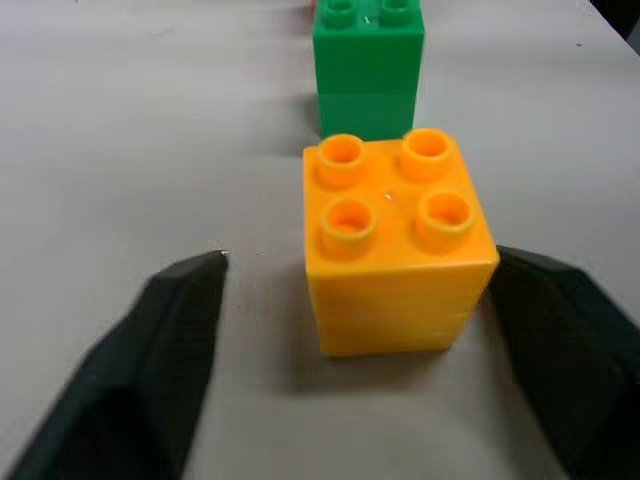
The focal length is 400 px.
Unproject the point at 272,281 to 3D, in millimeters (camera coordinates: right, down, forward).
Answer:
(-12, 10, 103)

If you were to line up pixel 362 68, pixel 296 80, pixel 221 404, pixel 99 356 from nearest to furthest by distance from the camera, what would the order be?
1. pixel 99 356
2. pixel 221 404
3. pixel 362 68
4. pixel 296 80

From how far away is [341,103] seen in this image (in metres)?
0.12

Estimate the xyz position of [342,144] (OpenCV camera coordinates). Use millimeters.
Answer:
(5, -20, 81)

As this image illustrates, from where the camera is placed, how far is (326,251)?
0.07m

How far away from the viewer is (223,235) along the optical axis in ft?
0.37

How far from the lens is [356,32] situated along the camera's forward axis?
0.10m

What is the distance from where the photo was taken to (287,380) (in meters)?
0.09

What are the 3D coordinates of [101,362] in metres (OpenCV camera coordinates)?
(-0.034, 0.019, 0.060)

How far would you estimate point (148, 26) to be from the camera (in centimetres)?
19.3

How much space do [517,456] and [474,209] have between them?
0.162 feet

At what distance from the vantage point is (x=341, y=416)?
83mm

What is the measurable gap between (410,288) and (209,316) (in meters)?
0.04

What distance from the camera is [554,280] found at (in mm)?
72

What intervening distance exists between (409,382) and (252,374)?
3.5 cm

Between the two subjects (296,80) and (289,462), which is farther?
(296,80)

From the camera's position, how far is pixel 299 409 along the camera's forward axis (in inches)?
3.31

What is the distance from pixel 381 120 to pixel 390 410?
8.5 cm

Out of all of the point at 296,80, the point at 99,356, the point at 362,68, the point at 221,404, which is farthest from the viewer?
the point at 296,80

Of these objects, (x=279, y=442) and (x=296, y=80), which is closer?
(x=279, y=442)

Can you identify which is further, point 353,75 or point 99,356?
point 353,75

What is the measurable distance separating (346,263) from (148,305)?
3.5 centimetres
